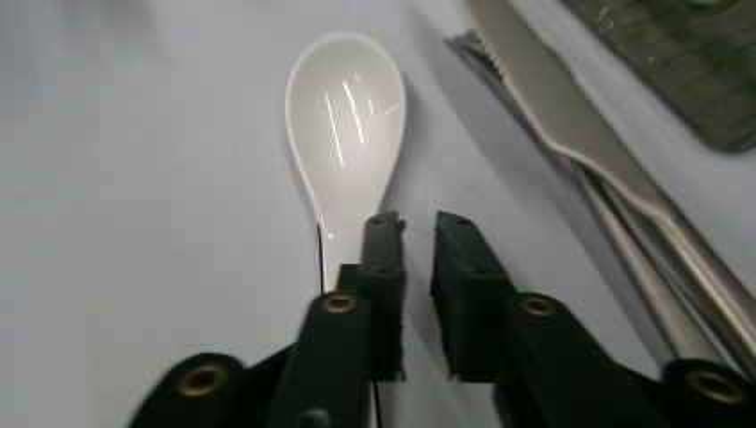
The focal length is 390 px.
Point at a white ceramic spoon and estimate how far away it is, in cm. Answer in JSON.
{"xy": [348, 116], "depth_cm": 14.4}
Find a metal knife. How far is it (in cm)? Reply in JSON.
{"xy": [569, 125], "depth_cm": 11.5}
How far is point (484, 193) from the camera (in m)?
0.131
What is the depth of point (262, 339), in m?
0.122
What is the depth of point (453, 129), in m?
0.142
